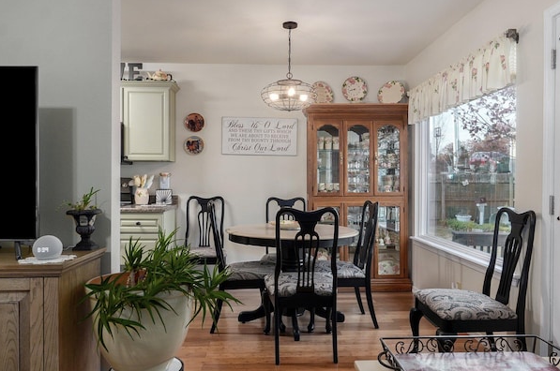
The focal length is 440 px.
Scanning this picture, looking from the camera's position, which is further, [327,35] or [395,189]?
[395,189]

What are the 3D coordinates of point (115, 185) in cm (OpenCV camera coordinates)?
(-88, 0, 237)

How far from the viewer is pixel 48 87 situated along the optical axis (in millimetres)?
2256

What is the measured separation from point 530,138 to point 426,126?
188 centimetres

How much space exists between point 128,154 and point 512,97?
11.8 ft

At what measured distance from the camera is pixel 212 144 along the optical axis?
496 cm

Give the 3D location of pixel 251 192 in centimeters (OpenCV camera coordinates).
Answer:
(-32, 8, 498)

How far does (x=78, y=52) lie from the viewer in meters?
2.26

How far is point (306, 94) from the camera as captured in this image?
370cm

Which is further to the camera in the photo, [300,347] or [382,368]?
[300,347]

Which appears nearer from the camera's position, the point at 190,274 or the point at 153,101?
the point at 190,274

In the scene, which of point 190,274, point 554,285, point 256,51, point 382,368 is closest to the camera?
point 382,368

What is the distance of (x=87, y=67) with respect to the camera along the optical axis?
2267 mm

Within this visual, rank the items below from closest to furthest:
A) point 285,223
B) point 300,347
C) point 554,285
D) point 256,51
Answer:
point 554,285 < point 300,347 < point 285,223 < point 256,51

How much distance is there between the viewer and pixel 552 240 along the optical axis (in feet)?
8.01

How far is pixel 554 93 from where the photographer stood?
2.43m

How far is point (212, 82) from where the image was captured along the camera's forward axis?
4953mm

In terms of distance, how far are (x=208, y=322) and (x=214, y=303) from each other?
1717 millimetres

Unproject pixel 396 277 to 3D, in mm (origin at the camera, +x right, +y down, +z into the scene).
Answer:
(1250, 992, 4696)

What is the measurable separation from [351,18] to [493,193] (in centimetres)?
177

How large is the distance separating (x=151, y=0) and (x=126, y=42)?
114 centimetres

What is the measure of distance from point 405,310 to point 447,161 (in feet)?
4.69

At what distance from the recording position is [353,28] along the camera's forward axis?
3.77 metres
